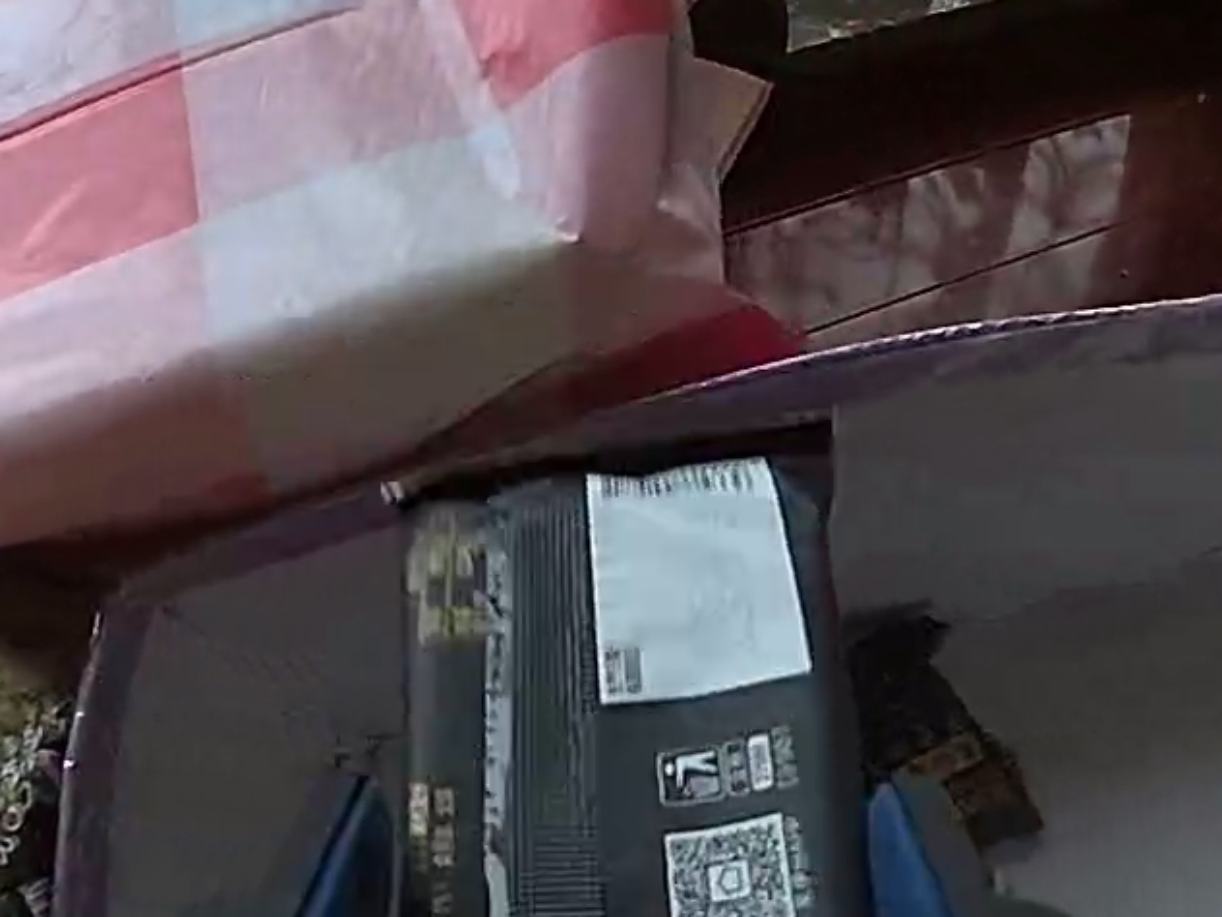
the white label located at 693,569 width (real) (metres):
0.021
